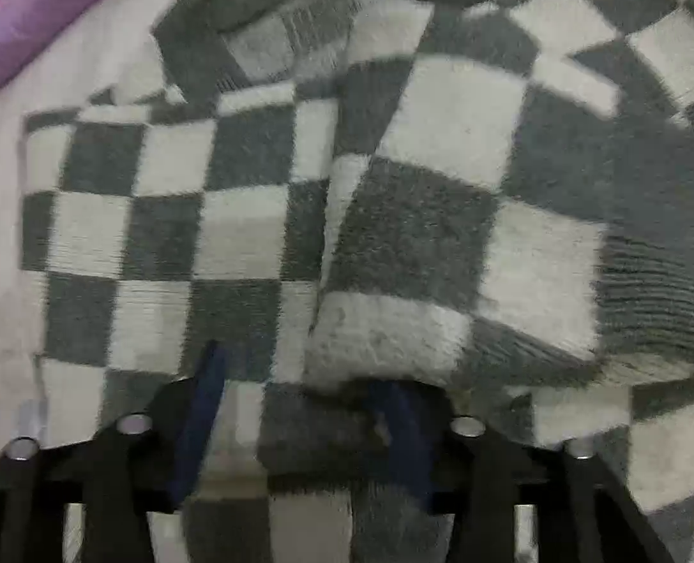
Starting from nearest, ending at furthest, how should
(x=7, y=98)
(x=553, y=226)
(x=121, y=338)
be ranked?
(x=553, y=226) → (x=121, y=338) → (x=7, y=98)

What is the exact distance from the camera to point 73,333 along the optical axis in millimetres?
185

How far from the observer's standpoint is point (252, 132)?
198 millimetres

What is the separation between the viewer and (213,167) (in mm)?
197

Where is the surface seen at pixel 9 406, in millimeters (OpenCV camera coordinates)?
(-290, 119, 238)

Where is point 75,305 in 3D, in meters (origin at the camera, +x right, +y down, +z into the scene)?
(-0.154, 0.016, 0.185)

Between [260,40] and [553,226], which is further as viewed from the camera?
[260,40]

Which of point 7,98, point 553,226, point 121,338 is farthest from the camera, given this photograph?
point 7,98

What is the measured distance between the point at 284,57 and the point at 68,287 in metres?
0.190

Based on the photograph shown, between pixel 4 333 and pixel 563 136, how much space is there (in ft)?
1.375

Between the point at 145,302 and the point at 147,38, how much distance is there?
0.248 metres

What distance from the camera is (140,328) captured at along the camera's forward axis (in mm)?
183

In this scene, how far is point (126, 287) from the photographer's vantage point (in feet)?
0.614

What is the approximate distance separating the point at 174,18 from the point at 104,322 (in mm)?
230

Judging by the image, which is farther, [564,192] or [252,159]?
[252,159]

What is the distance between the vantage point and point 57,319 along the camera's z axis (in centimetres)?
18.6

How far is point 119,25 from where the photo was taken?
0.287m

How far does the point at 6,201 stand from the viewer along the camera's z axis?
0.289 m

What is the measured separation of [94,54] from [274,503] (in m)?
0.421

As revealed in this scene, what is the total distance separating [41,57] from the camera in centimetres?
33.8

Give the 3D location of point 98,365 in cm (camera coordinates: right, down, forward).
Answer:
(-13.6, 5.0, 18.3)

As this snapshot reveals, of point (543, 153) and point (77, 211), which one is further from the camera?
point (77, 211)
